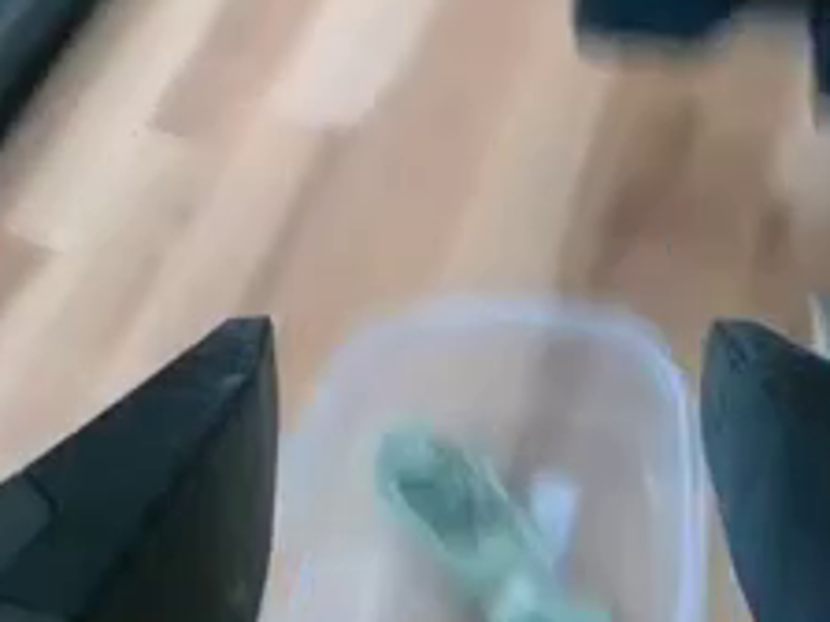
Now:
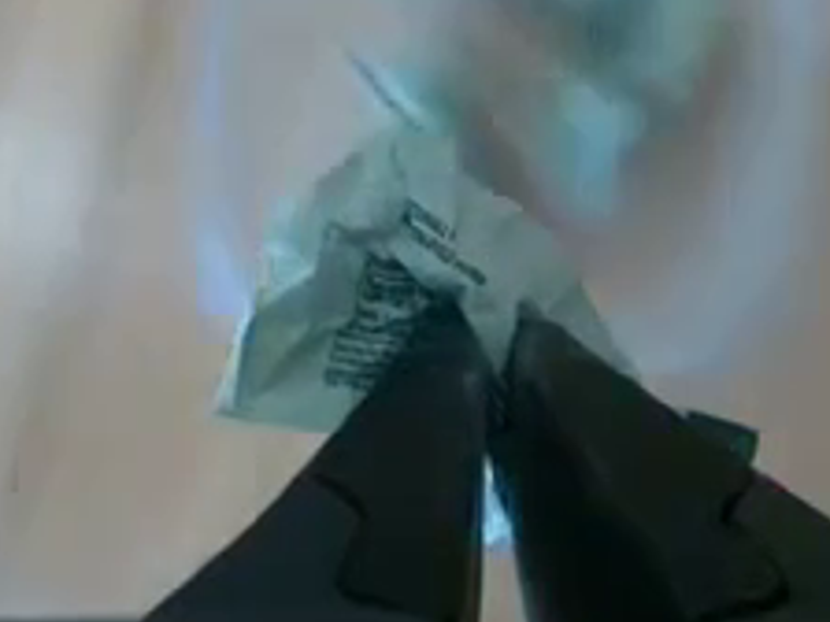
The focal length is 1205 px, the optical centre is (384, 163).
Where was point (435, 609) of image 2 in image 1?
on the gripper
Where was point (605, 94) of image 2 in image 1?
out of view
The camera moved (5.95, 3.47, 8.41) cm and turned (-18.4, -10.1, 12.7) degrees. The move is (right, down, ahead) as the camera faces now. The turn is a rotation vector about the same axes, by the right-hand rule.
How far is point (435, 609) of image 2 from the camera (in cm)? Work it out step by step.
In image 1: it moves with the camera, so can't triangulate
Estimated depth ≈ 5.9 cm
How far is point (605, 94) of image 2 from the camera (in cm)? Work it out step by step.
In image 1: out of view, so can't triangulate
Estimated depth ≈ 20.5 cm
